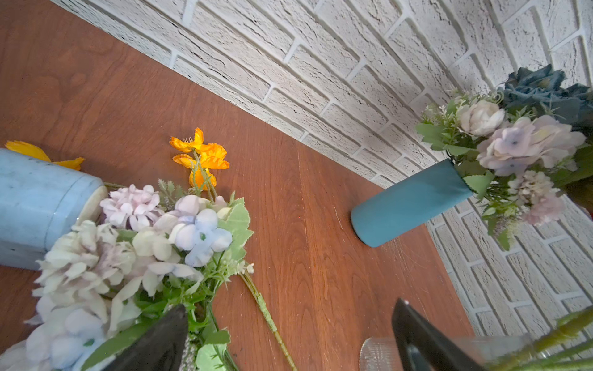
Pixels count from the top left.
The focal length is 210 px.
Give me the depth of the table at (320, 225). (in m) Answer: about 0.419m
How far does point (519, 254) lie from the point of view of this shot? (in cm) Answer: about 59.1cm
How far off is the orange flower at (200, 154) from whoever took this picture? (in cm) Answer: about 29.8cm
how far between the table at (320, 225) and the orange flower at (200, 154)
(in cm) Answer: about 25.2cm
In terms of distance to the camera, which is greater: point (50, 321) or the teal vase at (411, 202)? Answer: the teal vase at (411, 202)
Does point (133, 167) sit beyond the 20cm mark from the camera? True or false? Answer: true
